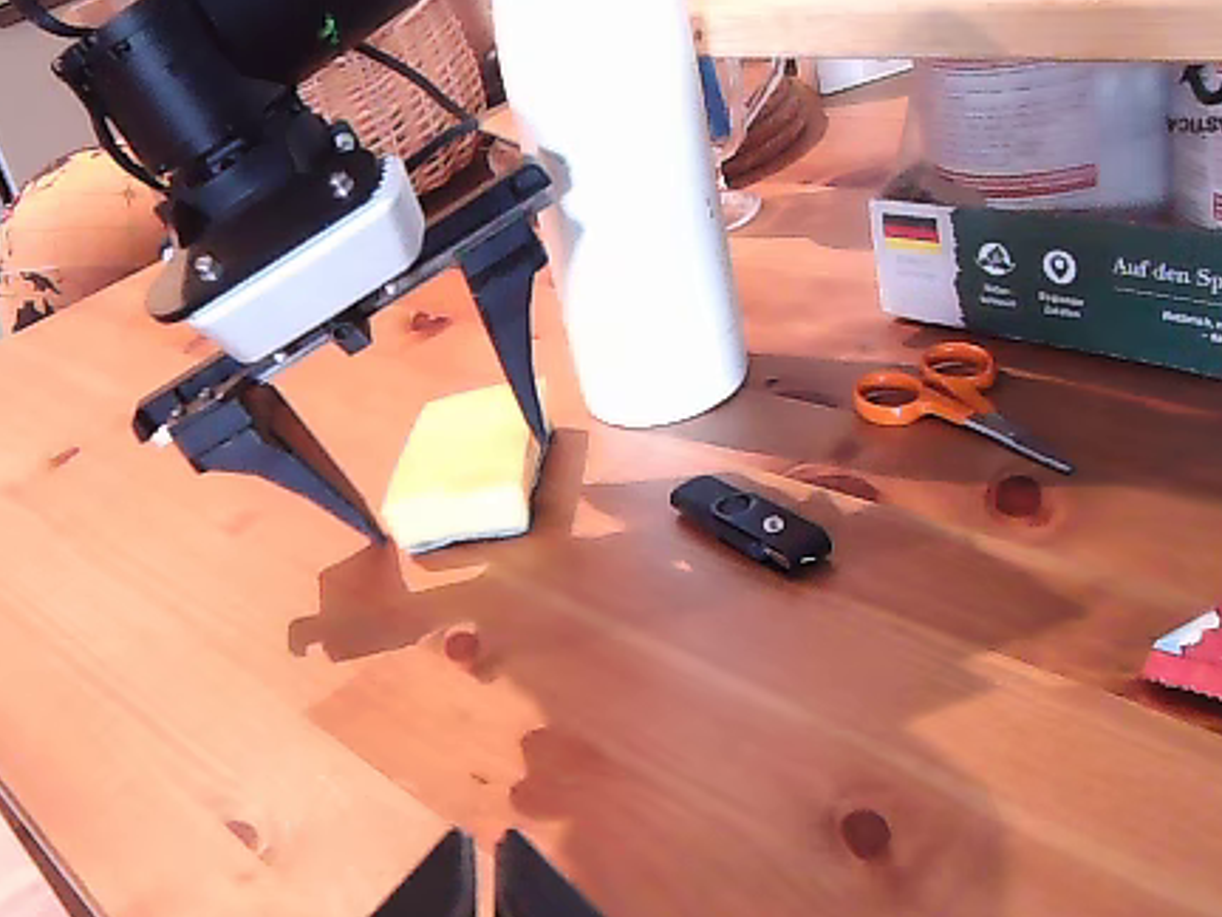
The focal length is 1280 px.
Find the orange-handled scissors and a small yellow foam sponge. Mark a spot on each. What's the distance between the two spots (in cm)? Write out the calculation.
Orange-handled scissors: at (957, 380), depth: about 48.0 cm
Small yellow foam sponge: at (465, 474), depth: about 49.3 cm
Difference across the image: about 18.6 cm
Depth difference = 49.3 - 48.0 = 1.3 cm
Straight-line distance = sqrt(difference across the image^2 + depth difference^2) = sqrt(18.6^2 + 1.3^2) = 18.6 cm
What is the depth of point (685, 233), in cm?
49.3
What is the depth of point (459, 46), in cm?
84.7
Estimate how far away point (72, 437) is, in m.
0.72
